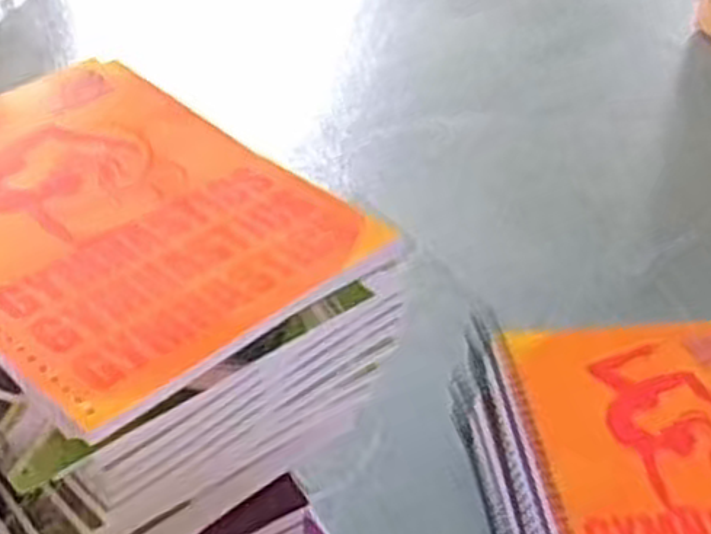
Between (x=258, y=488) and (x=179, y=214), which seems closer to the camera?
(x=179, y=214)

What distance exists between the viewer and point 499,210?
827 mm

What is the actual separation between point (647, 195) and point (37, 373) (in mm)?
636

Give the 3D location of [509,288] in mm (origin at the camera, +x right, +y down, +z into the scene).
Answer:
(107, 14, 756)

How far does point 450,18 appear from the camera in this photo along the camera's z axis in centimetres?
114.1

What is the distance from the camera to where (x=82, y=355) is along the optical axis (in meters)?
0.35

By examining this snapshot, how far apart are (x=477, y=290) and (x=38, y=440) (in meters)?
0.45

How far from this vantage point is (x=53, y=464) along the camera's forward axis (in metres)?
0.33

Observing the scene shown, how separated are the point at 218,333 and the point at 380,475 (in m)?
0.28

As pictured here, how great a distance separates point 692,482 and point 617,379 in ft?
0.22

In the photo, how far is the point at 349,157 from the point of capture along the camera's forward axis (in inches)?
34.96

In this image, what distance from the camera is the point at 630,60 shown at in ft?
3.60

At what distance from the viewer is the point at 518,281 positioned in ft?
2.50

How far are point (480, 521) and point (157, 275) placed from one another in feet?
0.93

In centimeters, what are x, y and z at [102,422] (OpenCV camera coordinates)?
(-7.8, 4.8, 33.5)

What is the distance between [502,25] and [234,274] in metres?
0.84

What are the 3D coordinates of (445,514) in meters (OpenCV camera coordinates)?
(0.049, 0.135, 0.607)

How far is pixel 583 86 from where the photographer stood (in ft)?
3.48

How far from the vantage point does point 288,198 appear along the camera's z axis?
1.409ft
